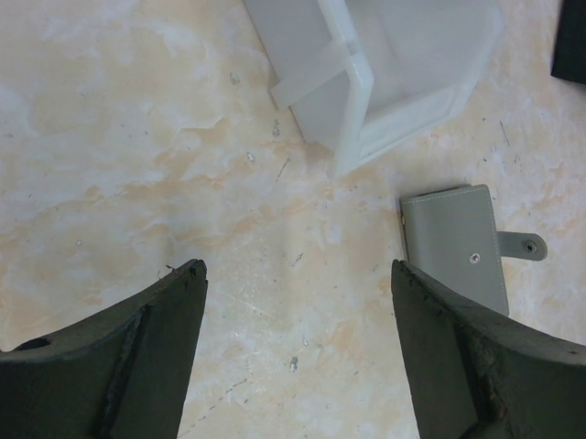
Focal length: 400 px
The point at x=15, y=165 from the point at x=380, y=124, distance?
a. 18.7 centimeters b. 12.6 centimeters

a

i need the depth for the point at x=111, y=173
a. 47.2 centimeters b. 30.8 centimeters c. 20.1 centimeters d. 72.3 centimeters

c

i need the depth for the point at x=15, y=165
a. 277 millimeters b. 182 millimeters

b

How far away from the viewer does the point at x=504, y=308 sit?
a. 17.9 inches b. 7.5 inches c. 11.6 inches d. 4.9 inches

c

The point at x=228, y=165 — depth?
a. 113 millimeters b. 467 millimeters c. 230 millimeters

c

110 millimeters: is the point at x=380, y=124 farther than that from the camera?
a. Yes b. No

a

